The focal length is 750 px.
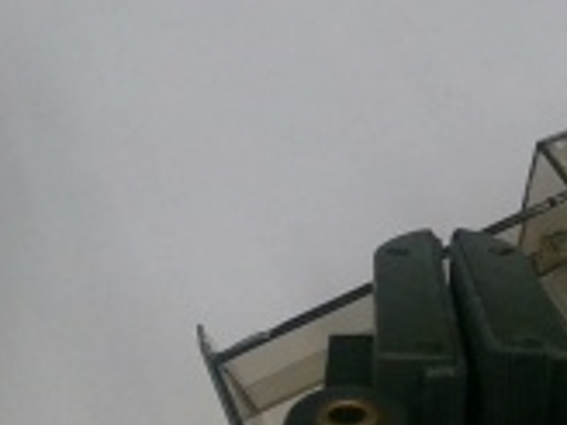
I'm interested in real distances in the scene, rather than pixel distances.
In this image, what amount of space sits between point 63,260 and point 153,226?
0.032 meters

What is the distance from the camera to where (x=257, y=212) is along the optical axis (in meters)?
0.261

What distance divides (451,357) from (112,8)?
29.0 cm

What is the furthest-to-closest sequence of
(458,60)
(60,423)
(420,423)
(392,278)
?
(458,60), (60,423), (392,278), (420,423)

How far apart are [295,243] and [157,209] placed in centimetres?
5.1

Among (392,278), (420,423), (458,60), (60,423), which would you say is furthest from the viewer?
(458,60)

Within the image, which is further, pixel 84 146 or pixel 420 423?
pixel 84 146

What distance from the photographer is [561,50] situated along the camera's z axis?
0.283 metres

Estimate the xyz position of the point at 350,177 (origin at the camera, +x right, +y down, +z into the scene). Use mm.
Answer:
(24, -12, 263)

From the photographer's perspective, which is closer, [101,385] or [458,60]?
[101,385]

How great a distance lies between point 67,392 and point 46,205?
0.073 metres

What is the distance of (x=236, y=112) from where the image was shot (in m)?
0.288

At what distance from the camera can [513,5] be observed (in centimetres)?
30.0

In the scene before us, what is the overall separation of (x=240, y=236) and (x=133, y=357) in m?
0.053

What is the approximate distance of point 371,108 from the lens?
0.918 feet

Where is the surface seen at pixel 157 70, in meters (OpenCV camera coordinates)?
(-0.049, -0.056, 0.306)

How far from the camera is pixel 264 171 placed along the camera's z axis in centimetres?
27.0

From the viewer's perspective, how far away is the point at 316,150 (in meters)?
0.272

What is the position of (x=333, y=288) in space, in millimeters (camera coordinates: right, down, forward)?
(17, 24, 240)

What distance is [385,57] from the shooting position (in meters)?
0.294

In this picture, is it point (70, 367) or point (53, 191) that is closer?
point (70, 367)

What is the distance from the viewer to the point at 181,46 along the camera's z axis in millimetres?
312

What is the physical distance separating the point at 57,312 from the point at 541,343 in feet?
0.669
